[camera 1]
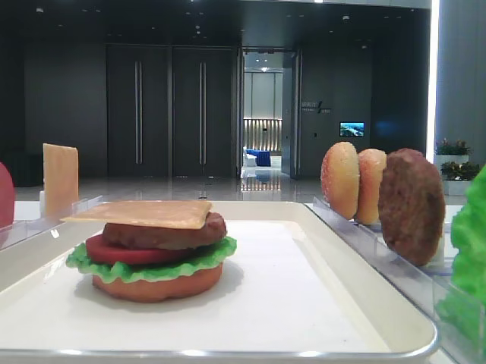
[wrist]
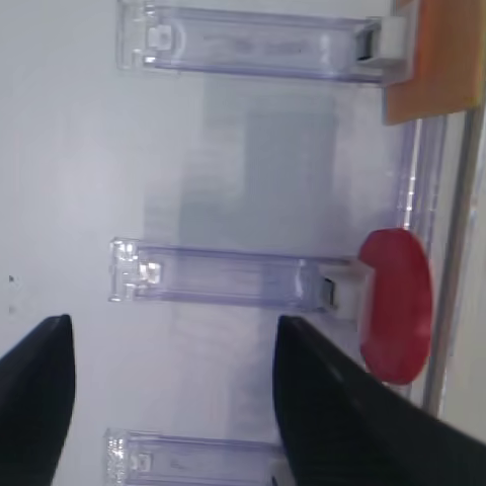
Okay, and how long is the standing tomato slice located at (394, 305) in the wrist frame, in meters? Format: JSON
{"estimate_m": 0.077}
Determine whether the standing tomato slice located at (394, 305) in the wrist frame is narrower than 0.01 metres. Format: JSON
{"estimate": false}
